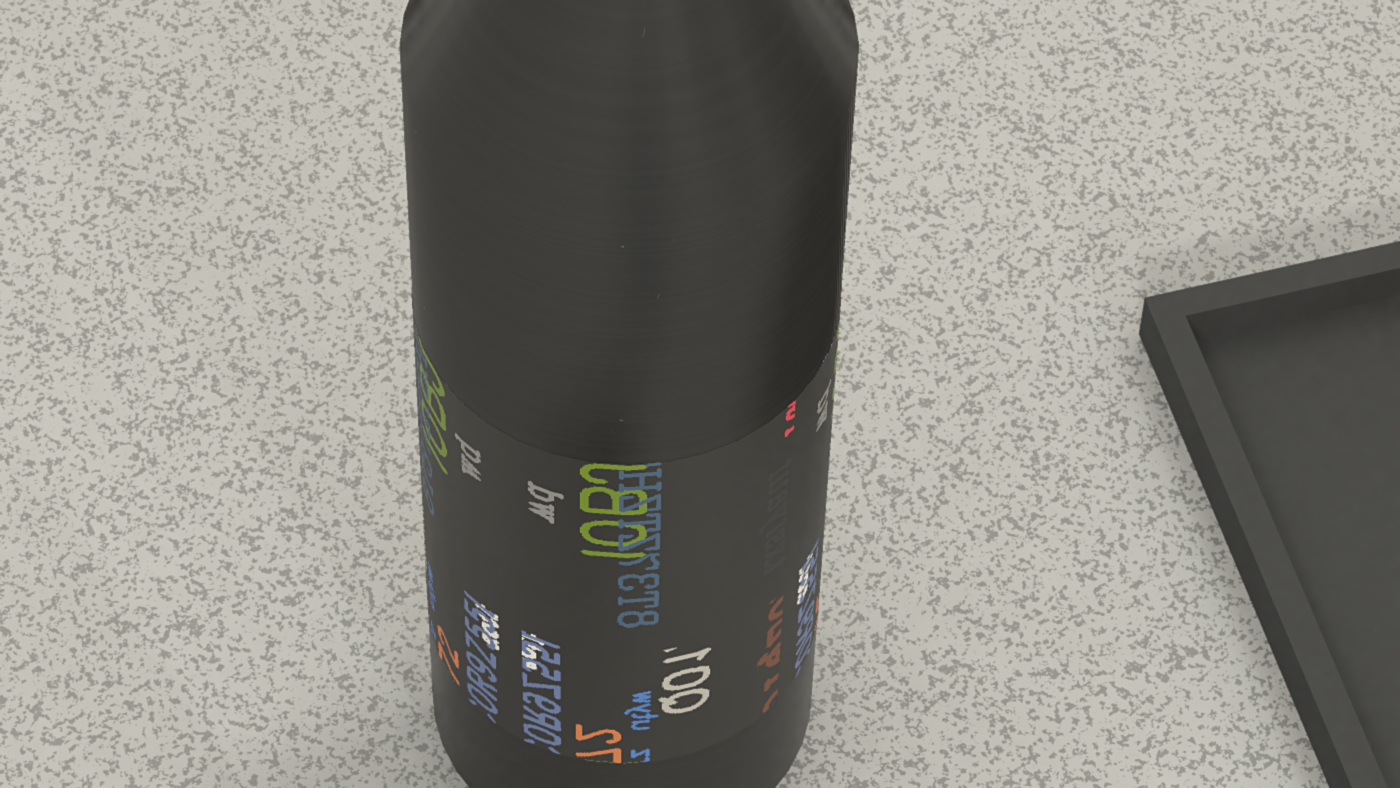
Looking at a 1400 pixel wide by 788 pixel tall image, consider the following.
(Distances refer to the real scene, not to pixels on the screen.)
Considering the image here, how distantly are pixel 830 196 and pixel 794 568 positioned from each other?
12.3cm

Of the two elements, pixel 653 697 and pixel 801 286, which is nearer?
pixel 801 286

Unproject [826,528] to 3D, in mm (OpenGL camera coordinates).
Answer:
(30, -32, -1115)

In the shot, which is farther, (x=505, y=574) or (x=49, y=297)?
(x=49, y=297)

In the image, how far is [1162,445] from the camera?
1131 millimetres

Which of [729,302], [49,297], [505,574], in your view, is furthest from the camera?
[49,297]

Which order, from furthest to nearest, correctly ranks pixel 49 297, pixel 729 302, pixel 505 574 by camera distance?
1. pixel 49 297
2. pixel 505 574
3. pixel 729 302

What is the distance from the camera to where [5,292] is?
115.1cm

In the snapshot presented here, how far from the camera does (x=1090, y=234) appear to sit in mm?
1168

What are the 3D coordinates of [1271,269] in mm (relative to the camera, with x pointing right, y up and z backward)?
(139, 30, -1144)

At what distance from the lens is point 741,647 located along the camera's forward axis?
1007 mm

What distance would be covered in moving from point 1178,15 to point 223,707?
0.315 metres

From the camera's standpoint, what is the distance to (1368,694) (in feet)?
3.567

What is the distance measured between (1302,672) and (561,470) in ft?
0.721

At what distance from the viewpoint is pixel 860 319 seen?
1.151 metres

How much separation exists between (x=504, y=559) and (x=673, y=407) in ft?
0.241

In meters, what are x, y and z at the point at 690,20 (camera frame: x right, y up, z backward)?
(-0.002, 0.068, -0.857)

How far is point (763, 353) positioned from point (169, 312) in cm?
26.8

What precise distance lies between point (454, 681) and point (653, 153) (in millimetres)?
210

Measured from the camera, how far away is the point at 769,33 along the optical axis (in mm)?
869

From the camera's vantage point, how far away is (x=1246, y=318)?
114.4 centimetres

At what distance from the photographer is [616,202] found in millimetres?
871
